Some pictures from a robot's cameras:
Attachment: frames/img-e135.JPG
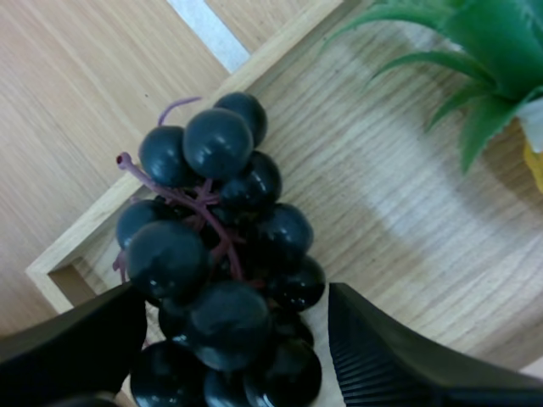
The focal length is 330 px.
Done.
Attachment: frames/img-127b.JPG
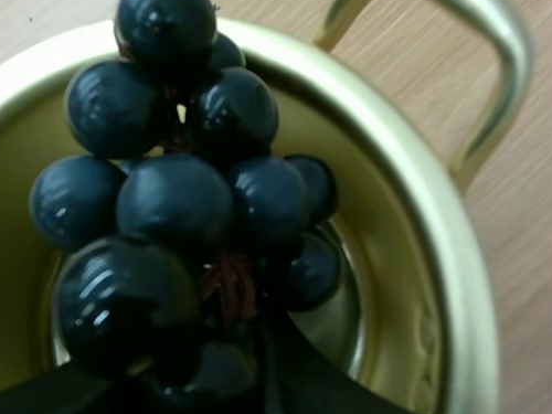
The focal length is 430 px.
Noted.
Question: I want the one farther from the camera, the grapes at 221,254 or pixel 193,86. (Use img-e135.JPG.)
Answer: pixel 193,86

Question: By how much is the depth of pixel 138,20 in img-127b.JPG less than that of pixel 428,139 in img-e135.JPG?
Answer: 45 mm

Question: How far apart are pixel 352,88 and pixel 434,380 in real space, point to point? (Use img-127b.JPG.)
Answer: 71 mm

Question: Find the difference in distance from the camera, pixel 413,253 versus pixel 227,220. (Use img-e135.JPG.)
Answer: 23 mm

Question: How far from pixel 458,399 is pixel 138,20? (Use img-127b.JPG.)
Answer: 101 mm

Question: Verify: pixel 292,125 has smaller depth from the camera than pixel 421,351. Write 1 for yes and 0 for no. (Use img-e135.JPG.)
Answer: 0

